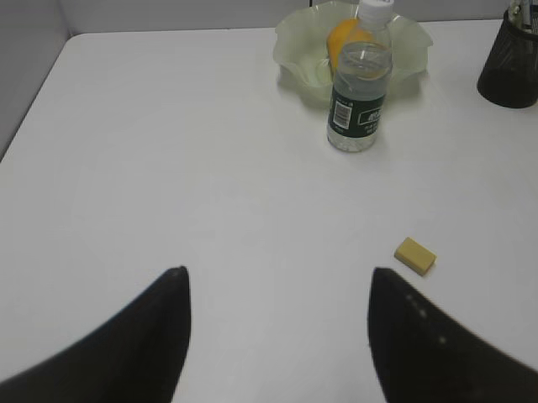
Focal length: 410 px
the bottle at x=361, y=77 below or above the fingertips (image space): above
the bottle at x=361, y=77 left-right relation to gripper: right
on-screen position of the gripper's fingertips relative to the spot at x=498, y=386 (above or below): above
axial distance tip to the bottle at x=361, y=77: 33 centimeters
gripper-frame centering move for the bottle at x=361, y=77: right 9 centimeters, up 3 centimeters
